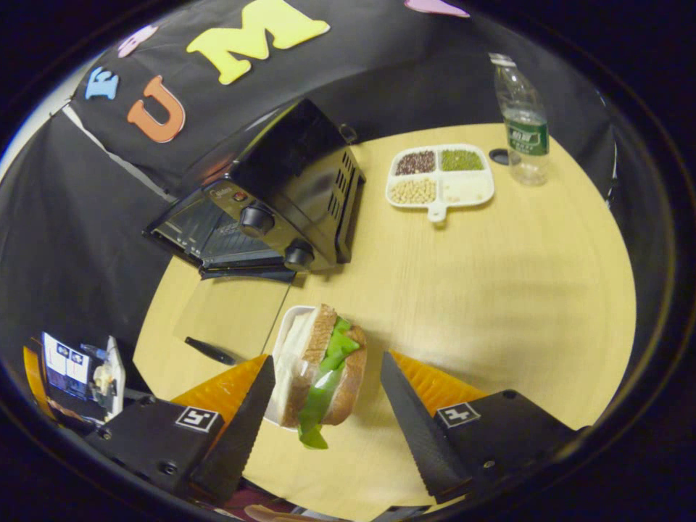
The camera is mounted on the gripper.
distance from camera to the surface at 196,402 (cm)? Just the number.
7
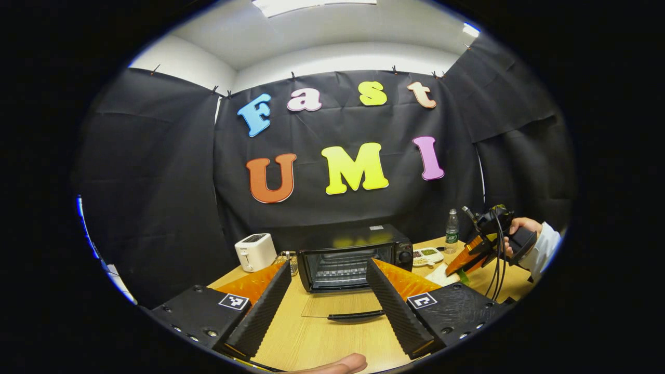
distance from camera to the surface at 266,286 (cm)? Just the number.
9
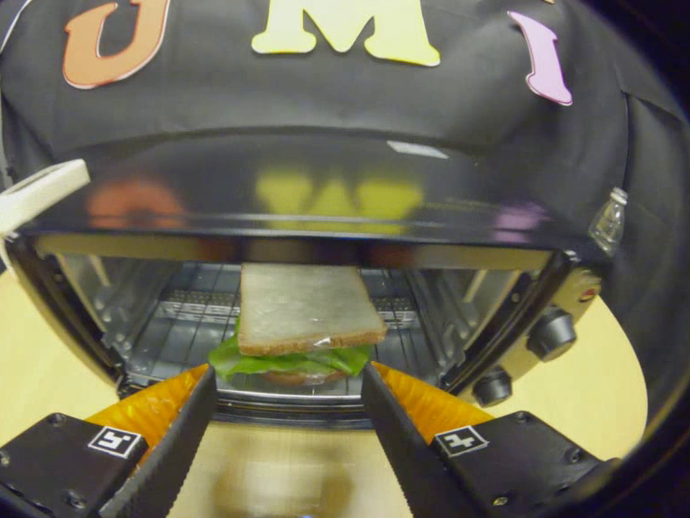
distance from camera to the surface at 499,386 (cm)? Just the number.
19
